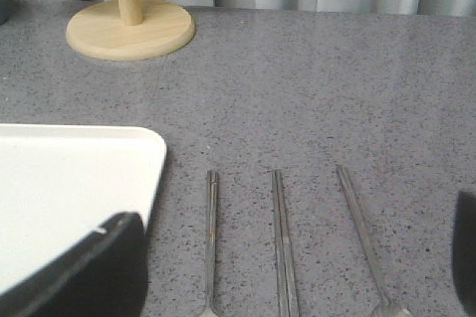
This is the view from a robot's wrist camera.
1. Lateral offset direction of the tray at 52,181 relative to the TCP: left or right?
left
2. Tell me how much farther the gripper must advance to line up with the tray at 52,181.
249 millimeters
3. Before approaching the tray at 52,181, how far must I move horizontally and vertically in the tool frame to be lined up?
left 197 millimeters, then down 121 millimeters
